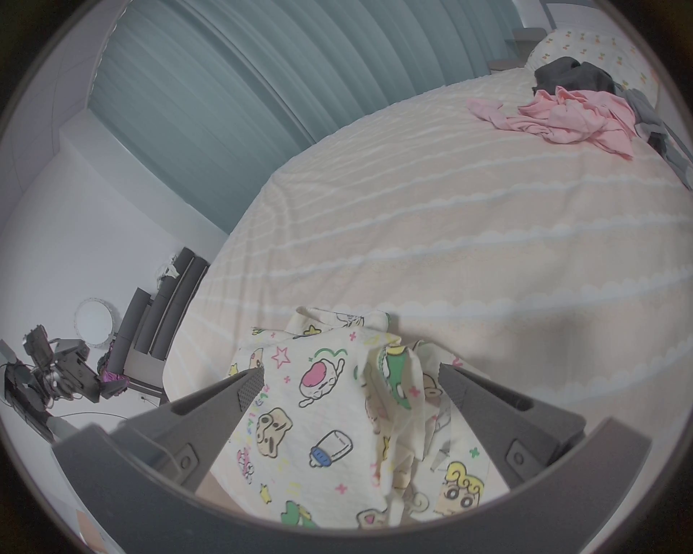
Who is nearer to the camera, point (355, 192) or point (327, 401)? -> Point (327, 401)
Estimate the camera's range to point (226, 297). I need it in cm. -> 45.9 centimeters
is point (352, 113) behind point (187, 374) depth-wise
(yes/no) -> Yes
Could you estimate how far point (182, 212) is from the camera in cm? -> 163.3 centimeters
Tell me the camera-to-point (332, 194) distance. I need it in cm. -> 42.9 centimeters
